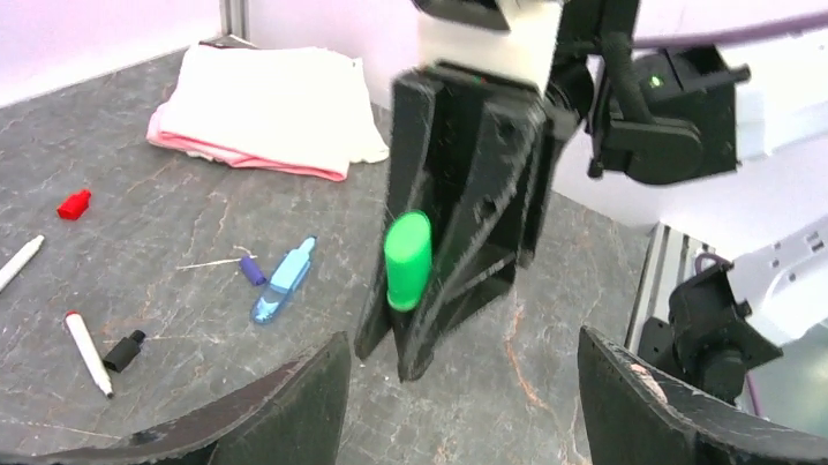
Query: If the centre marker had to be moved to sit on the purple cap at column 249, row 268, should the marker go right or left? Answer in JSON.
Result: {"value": "left"}
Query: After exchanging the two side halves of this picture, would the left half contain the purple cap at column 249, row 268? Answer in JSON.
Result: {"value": "no"}
